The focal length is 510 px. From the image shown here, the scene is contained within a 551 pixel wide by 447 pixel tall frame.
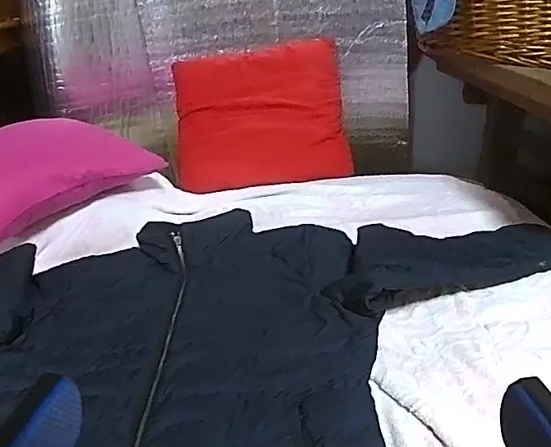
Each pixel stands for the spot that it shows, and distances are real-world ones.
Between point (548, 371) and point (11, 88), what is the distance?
53.78 inches

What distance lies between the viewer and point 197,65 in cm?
126.1

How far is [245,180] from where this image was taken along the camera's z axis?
112.3 cm

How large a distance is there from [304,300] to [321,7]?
877 millimetres

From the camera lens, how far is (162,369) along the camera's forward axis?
54.6 centimetres

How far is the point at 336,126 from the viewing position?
3.937ft

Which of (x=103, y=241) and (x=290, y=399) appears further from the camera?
(x=103, y=241)

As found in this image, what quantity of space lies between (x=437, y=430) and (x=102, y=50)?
122.7cm

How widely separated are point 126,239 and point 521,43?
32.42 inches

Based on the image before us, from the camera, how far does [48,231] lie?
90.0 cm

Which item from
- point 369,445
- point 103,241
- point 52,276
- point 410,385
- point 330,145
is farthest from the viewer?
point 330,145

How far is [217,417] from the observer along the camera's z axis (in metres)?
0.471

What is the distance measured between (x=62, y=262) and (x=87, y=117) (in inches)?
24.02

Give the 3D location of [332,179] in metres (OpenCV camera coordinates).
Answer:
(0.129, -0.101, 1.152)

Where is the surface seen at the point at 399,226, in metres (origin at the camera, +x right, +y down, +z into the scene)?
(0.213, 0.006, 0.852)

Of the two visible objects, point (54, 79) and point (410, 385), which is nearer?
point (410, 385)

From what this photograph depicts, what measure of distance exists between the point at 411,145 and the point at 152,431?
1.133 meters

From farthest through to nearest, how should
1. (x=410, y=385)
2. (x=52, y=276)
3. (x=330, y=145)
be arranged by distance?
(x=330, y=145) → (x=52, y=276) → (x=410, y=385)

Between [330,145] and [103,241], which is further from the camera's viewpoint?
[330,145]

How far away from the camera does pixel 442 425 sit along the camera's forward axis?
1.463ft

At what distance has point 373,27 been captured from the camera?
4.022 ft

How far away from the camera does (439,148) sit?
54.47 inches

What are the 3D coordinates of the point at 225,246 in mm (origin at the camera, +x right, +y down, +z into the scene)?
(-77, 36, 780)
